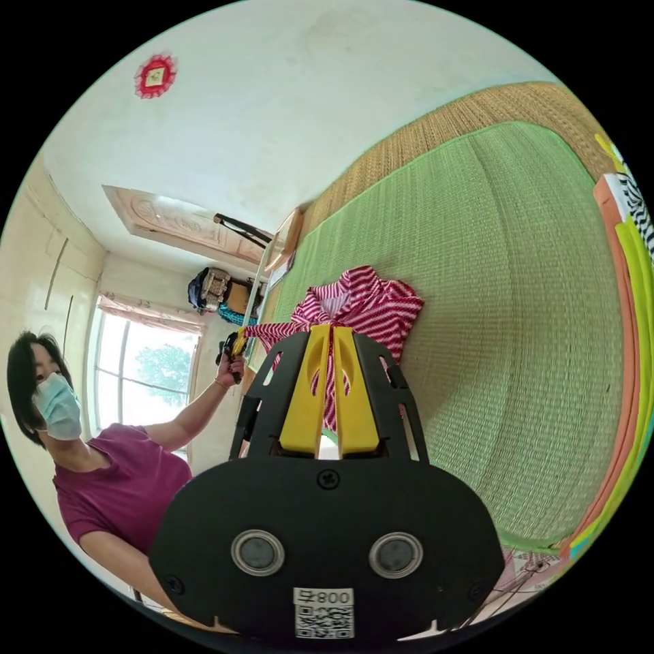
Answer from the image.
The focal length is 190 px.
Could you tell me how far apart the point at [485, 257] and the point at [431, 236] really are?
Looks like 4.7 inches.
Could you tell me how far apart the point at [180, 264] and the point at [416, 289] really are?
Looks like 129.2 inches.
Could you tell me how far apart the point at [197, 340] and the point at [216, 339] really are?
Looks like 13.9 inches.
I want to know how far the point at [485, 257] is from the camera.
Somewhere near 8.4 inches.
